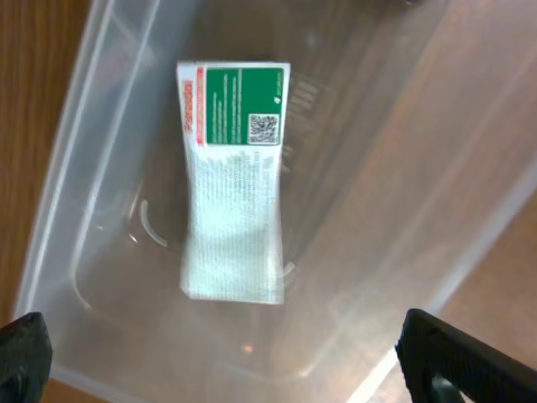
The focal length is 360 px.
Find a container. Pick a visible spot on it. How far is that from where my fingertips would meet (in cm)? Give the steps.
Where the fingertips would meet: at (224, 331), depth: about 9.5 cm
Container: at (426, 144), depth: about 19.8 cm
Ahead = object depth - fingertip depth = 19.8 - 9.5 = 10.3 cm
Right of the fingertips: about 11.0 cm
Down from the fingertips: about -6.5 cm
Total distance = sqrt(ahead^2 + right^2 + down^2) = sqrt(10.3^2 + 11.0^2 + (-6.5)^2) = 16.4 cm
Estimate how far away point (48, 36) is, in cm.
19.2
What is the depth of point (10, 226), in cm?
23.3
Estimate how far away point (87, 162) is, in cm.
21.4
